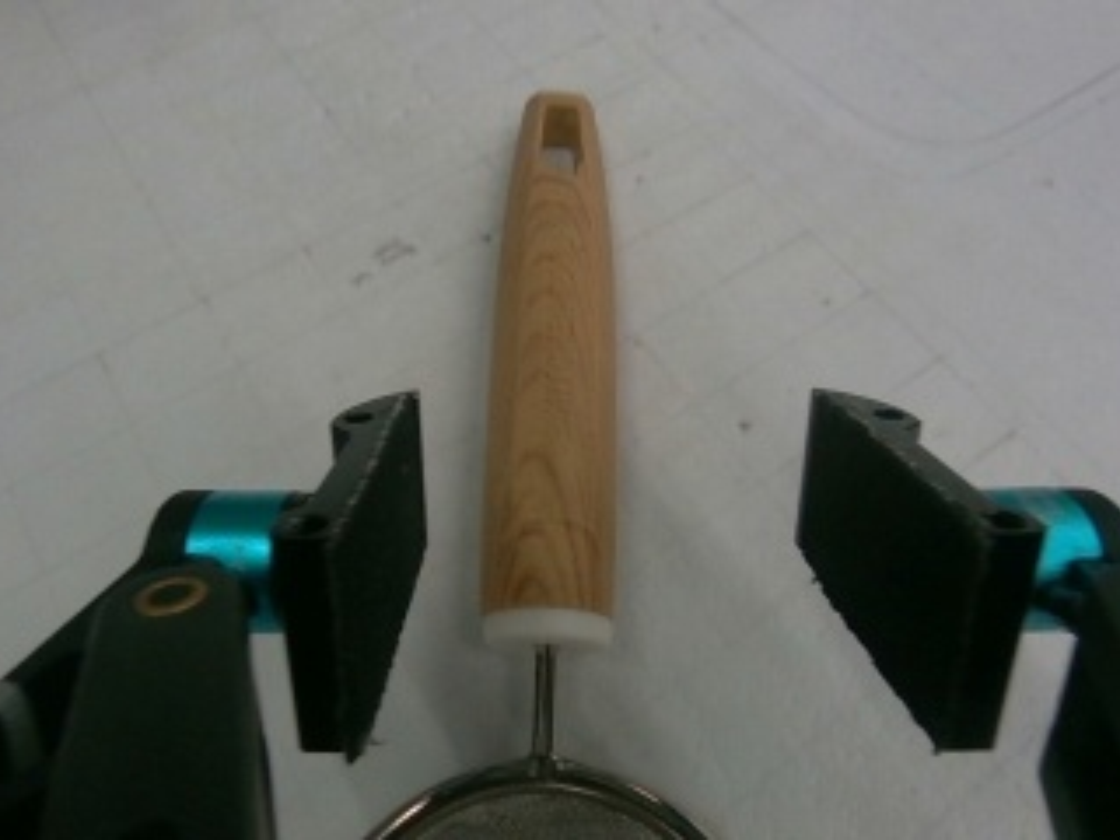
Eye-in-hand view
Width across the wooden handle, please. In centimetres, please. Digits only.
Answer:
2.2
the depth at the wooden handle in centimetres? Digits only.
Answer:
12.4
